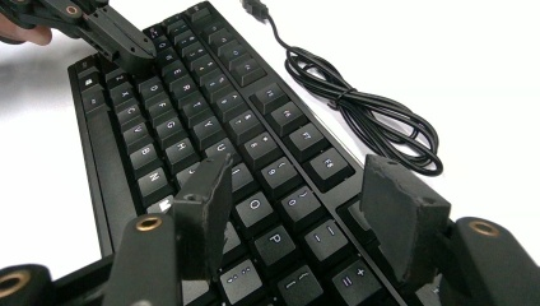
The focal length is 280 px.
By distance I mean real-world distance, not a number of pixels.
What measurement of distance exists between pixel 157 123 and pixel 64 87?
12.7cm

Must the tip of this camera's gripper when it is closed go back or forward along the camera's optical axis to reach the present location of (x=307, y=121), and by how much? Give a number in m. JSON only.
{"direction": "forward", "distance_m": 0.038}

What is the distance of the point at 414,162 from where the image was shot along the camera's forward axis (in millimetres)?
144

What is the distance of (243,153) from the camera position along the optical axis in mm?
147

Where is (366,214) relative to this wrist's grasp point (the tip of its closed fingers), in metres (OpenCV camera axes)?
(0.030, 0.018, -0.002)

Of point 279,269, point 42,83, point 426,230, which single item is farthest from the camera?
point 42,83

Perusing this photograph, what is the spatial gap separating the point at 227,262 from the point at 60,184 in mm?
132

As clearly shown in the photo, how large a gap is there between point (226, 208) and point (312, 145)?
67 mm

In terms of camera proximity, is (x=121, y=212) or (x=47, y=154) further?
(x=47, y=154)

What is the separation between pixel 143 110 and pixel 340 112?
0.415 ft

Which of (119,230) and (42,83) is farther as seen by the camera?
(42,83)

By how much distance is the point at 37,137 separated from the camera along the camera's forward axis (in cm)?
20.2

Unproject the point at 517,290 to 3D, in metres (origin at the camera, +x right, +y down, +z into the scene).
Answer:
(0.043, 0.024, 0.048)

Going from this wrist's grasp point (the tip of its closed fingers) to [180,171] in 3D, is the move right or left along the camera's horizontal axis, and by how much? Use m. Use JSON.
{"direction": "left", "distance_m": 0.056}

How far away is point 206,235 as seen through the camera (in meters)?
0.07

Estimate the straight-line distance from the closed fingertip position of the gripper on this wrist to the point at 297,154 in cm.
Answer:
2.8

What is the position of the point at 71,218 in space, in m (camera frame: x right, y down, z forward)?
(-0.115, 0.038, 0.160)

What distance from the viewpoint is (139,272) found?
51mm

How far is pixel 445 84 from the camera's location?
0.18m

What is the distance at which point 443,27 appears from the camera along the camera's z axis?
206 millimetres

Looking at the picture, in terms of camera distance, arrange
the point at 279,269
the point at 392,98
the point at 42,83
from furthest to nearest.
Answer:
1. the point at 42,83
2. the point at 392,98
3. the point at 279,269

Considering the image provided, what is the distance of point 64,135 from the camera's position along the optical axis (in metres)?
0.20

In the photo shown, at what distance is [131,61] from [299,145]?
12.4 cm

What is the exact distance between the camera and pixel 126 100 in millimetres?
183

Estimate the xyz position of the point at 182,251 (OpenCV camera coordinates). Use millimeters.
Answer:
(-21, 24, 68)

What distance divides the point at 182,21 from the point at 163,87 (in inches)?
2.84

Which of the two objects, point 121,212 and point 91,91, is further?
point 91,91
